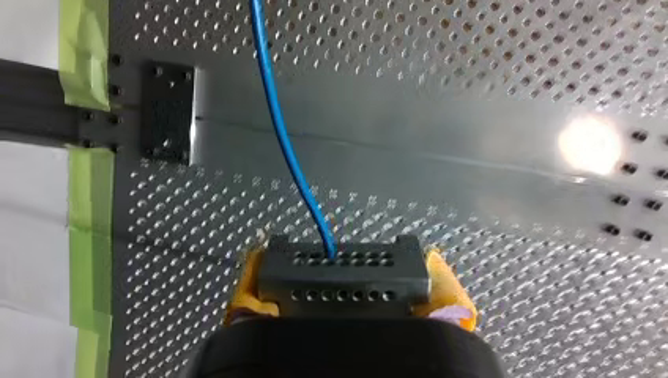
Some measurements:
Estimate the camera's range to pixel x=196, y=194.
I'd estimate 19.5 in.
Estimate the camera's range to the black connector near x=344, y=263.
I'd estimate 5.0 in.
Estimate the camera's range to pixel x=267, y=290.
I'd estimate 4.8 in.
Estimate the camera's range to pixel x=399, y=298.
I'd estimate 4.8 in.
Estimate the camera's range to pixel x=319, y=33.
I'd estimate 17.4 in.
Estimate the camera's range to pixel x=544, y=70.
I'd estimate 16.8 in.
